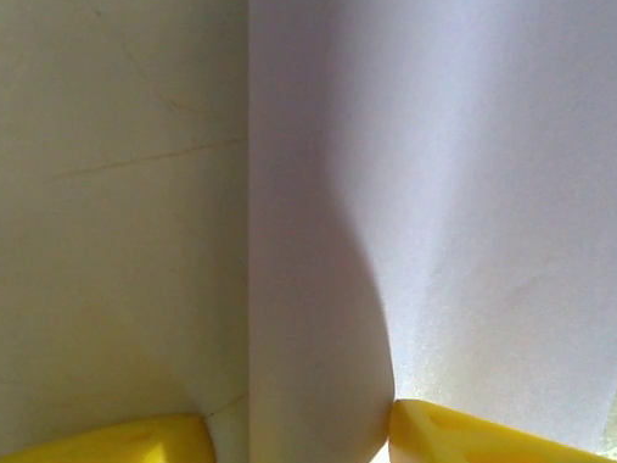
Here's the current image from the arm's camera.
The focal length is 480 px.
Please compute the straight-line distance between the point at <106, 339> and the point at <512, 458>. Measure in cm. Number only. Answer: 6.4
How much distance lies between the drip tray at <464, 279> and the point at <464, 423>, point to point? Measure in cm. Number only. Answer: Not found.
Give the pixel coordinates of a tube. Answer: No tube visible.
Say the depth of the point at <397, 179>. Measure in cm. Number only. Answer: 7.7
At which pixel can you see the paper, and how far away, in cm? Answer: <459, 174>, 8.1 cm
